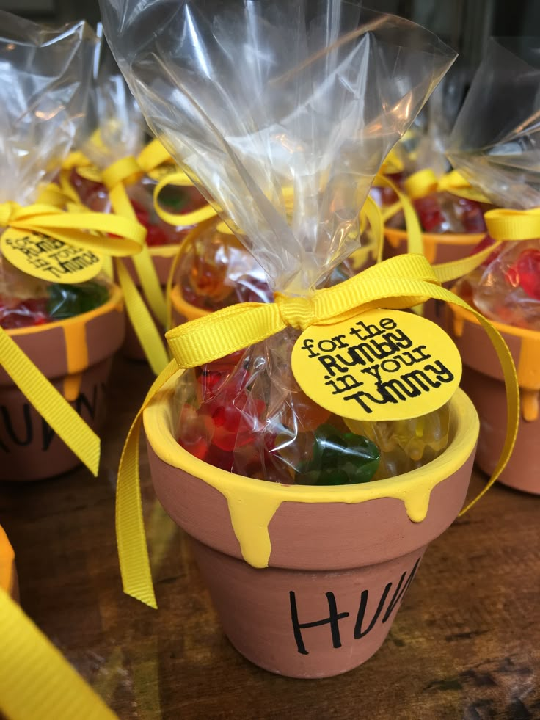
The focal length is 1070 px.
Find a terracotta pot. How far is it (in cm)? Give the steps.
Pixel: (308, 547)
Endpoints: (167, 511), (422, 550)
Span in pixels = √((422 − 167)² + (550 − 511)²) = 258 px
Actual span ≈ 5.8 cm
Distance from the camera = focal length × actual span ÷ span in pixels = 1070 × 5.8 ÷ 258 = 24.1 cm
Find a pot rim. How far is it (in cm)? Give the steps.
Pixel: (310, 493)
Endpoints: (155, 452), (463, 464)
Span in pixels = √((463 − 155)² + (464 − 452)²) = 308 px
Actual span ≈ 6.8 cm
Distance from the camera = focal length × actual span ÷ span in pixels = 1070 × 6.8 ÷ 308 = 23.6 cm
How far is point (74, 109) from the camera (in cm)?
36.9
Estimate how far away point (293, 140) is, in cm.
25.6
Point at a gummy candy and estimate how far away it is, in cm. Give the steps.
Pixel: (340, 459)
Endpoints: (301, 469), (378, 452)
Span in pixels = √((378 − 301)² + (469 − 452)²) = 79 px
Actual span ≈ 1.8 cm
Distance from the camera = focal length × actual span ÷ span in pixels = 1070 × 1.8 ÷ 79 = 24.4 cm
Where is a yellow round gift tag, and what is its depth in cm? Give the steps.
Pixel: (378, 365)
Endpoints: (293, 364), (460, 367)
Span in pixels = √((460 − 293)² + (367 − 364)²) = 167 px
Actual span ≈ 3.9 cm
Distance from the camera = focal length × actual span ÷ span in pixels = 1070 × 3.9 ÷ 167 = 25.0 cm
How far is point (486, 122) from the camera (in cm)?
34.6
